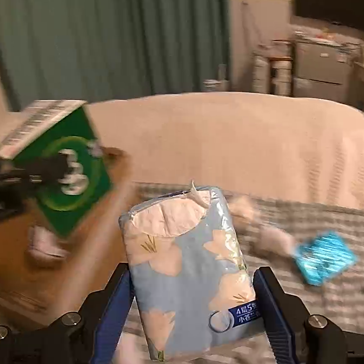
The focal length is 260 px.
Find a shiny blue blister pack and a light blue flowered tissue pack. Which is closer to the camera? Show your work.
Shiny blue blister pack: pixel (325, 257), depth: about 37.7 cm
Light blue flowered tissue pack: pixel (187, 270), depth: about 9.7 cm
Comparison: 9.7 < 37.7
Answer: light blue flowered tissue pack
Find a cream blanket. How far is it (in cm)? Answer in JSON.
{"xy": [237, 140], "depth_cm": 57.4}
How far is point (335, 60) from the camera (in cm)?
152.2
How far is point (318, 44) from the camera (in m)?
1.483
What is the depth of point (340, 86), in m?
1.653
